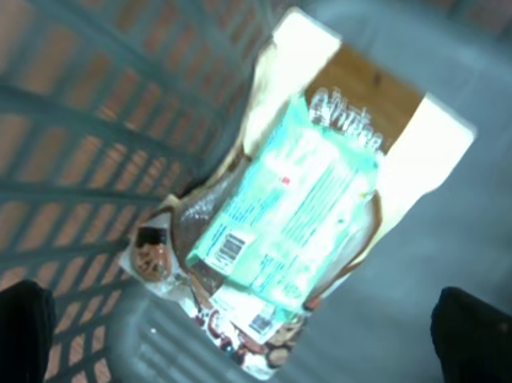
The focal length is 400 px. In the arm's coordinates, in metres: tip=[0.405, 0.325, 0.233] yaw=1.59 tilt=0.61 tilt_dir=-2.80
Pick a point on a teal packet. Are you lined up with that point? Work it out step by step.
Teal packet: pixel (269, 243)
Going straight down, the gripper lands at: (291, 247)
Gap right in the picture ≈ -0.014 m
Gap up in the picture ≈ 0.002 m
Picture right, in the arm's axes = (cos(yaw), sin(yaw)) = (cos(1.59), sin(1.59)) = (-0.019, 1.000)
Picture up, in the arm's axes = (-sin(yaw), cos(yaw)) = (-1.000, -0.019)
Move = gap right × picture right + gap up × picture up = -0.014 × (-0.019, 1.000) + 0.002 × (-1.000, -0.019) = (-0.002, -0.014) m
Goal = tip + move = (0.405, 0.325) + (-0.002, -0.014) = (0.403, 0.311) m
Length of the move = √((-0.002)² + (-0.014)²) = 0.014 m
Lined up (within 0.02 m)? 0.014 < 0.02, so yes
